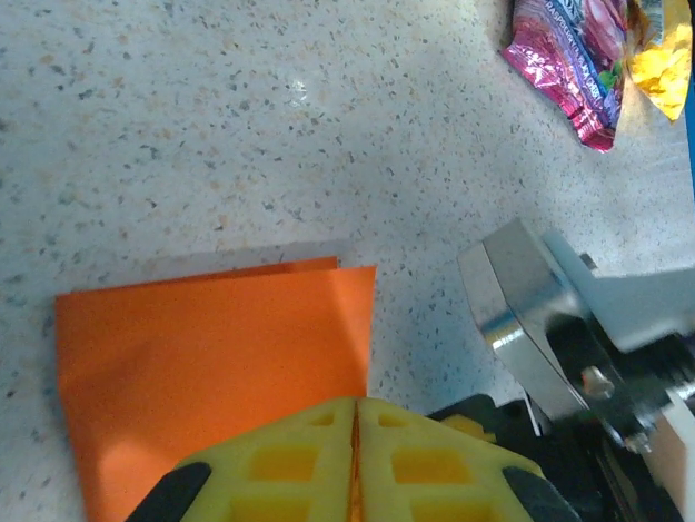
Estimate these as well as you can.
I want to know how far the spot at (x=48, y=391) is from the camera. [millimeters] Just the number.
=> 110
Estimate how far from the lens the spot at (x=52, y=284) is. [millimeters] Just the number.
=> 112
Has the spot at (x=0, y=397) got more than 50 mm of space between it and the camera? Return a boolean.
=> true
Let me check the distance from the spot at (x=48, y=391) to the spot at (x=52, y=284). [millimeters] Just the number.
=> 27
